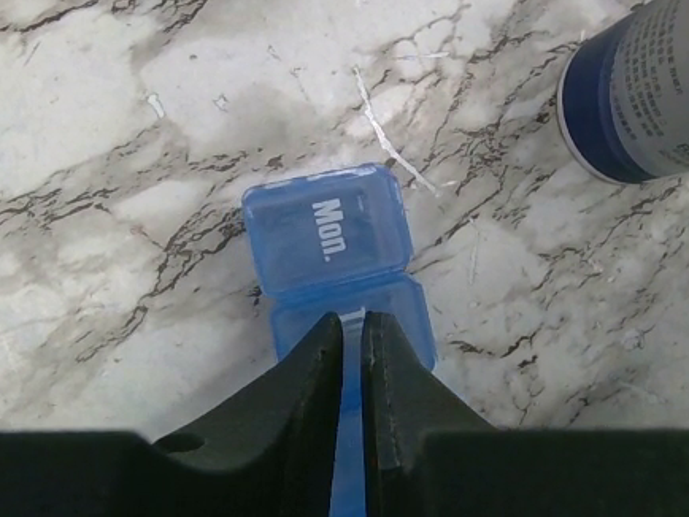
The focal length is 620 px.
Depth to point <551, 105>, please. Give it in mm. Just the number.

193

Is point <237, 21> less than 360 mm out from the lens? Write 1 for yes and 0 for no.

1

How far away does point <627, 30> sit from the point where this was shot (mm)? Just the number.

161

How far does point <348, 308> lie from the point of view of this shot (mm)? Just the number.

154

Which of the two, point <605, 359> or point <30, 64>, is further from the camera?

point <605, 359>

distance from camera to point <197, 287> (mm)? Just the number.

169

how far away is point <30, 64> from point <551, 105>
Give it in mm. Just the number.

149

